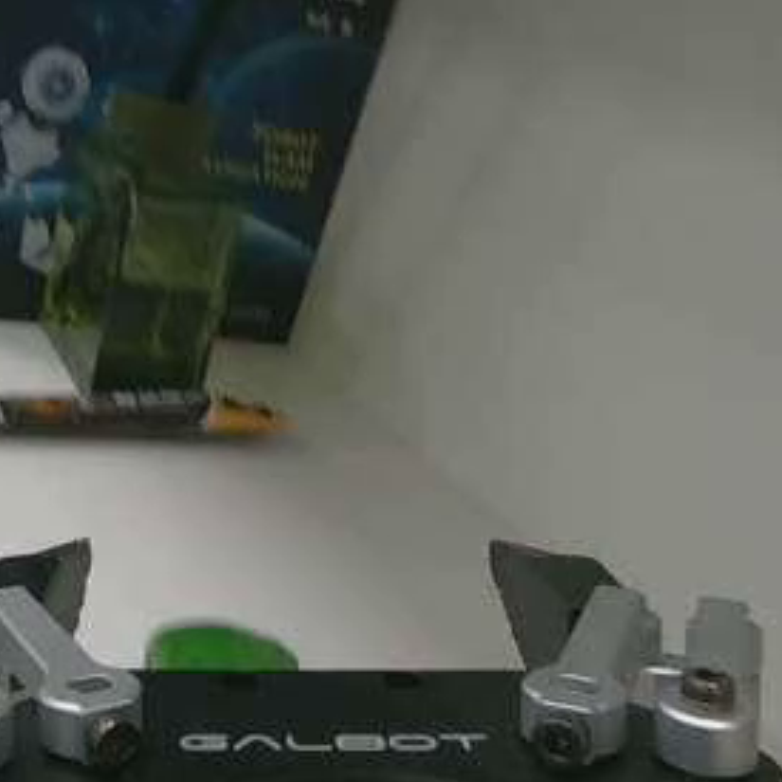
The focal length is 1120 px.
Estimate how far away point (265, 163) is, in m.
0.511
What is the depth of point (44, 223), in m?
0.484
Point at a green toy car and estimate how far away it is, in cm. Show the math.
Location: (211, 646)
Edges: (146, 646), (285, 646)
Span in pixels = 285 - 146 = 139 px
True span ≈ 3.5 cm
Distance = focal length * true span / span in pixels = 1120 * 3.5 / 139 = 28.2 cm
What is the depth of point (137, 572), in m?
0.326
